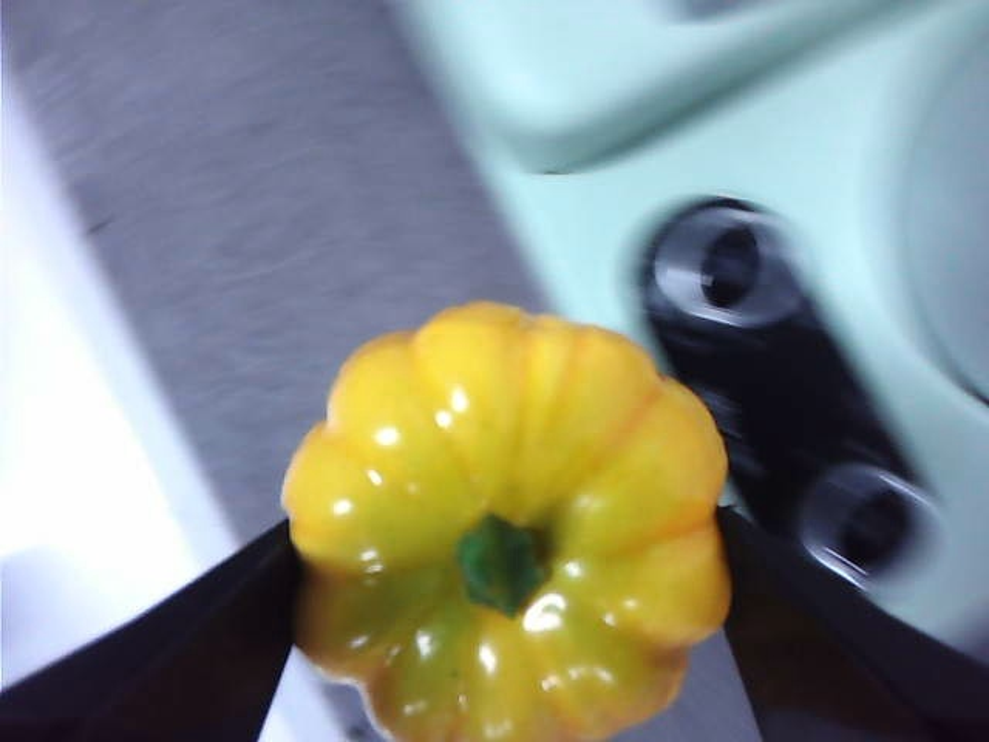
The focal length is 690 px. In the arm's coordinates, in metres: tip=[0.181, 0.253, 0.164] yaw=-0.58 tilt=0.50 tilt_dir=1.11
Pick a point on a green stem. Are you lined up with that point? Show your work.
Green stem: at (498, 565)
Going straight down, the gripper lands at: (512, 536)
Gap right in the image ~ -0.001 m
Gap up in the image ~ -0.001 m
Image right, in the arm's axes = (cos(yaw), sin(yaw)) = (cos(-0.58), sin(-0.58)) = (0.836, -0.548)
Image up, in the arm's axes = (-sin(yaw), cos(yaw)) = (0.548, 0.836)
Move = gap right * image right + gap up * image up = -0.001 * (0.836, -0.548) + (-0.001) * (0.548, 0.836) = (-0.001, 0.000) m
Target = tip + move = (0.181, 0.253) + (-0.001, 0.000) = (0.180, 0.253) m
Length of the move = sqrt((-0.001)**2 + 0.000**2) = 0.001 m
Lined up (within 0.02 m)? 0.001 < 0.02, so yes
